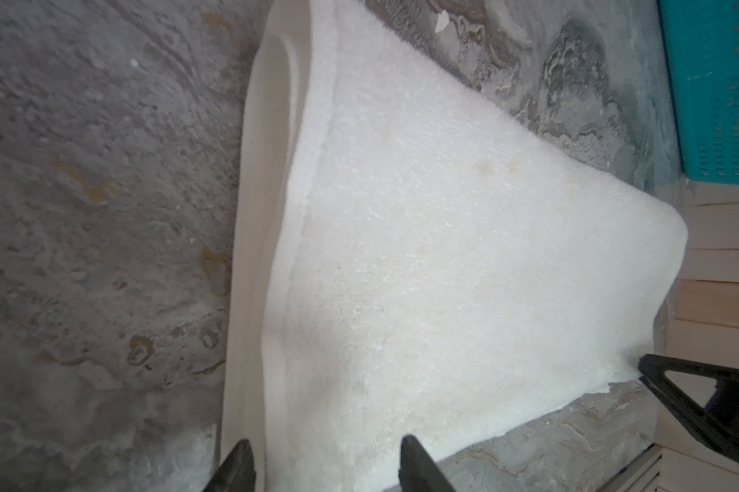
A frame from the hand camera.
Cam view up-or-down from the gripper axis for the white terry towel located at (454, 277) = up
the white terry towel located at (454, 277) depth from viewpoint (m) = 0.142
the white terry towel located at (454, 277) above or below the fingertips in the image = above
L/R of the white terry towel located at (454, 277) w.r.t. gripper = right
